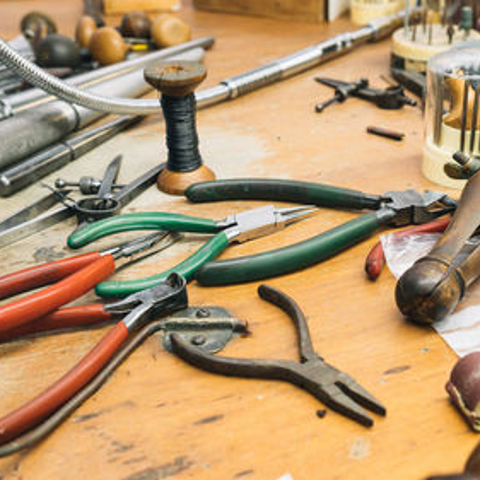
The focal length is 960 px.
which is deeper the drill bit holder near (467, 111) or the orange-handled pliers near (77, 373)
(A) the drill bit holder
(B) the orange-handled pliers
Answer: (A) the drill bit holder
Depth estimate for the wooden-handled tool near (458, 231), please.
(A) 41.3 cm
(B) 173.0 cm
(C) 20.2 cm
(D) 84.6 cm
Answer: (A) 41.3 cm
